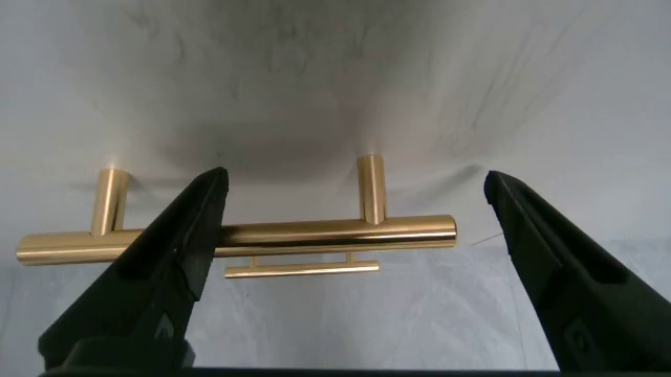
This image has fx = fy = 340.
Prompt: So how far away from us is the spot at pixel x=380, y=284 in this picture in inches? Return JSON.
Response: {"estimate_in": 21.5}

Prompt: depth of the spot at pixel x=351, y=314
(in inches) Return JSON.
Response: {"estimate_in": 21.1}

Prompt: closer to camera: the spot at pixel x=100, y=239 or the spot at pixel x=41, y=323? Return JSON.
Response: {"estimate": "spot at pixel x=100, y=239"}

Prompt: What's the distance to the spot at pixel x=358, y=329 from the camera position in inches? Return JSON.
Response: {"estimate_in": 20.9}

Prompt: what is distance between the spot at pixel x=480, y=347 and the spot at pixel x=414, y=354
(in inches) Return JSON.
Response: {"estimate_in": 4.0}

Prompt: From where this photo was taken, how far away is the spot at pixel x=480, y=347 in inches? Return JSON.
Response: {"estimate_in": 20.5}

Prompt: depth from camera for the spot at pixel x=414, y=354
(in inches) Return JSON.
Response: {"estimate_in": 20.5}

